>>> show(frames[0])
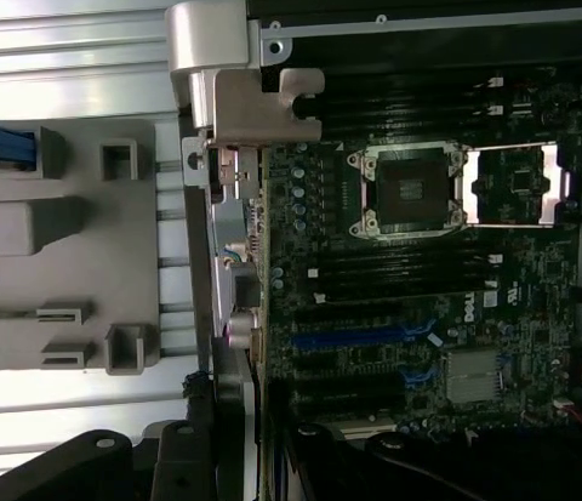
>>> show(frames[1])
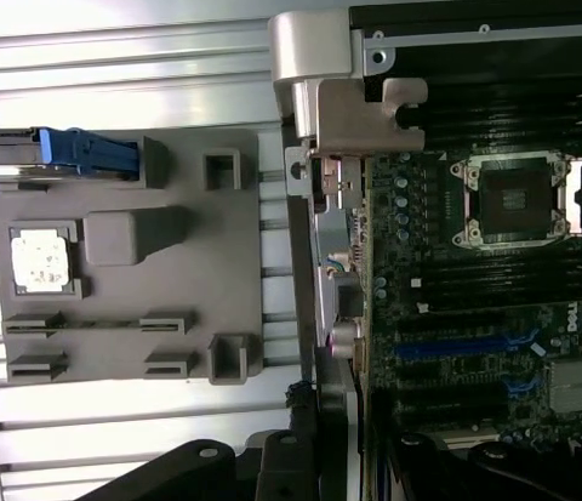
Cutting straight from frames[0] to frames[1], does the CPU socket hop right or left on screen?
right
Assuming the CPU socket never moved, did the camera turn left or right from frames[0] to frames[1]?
left
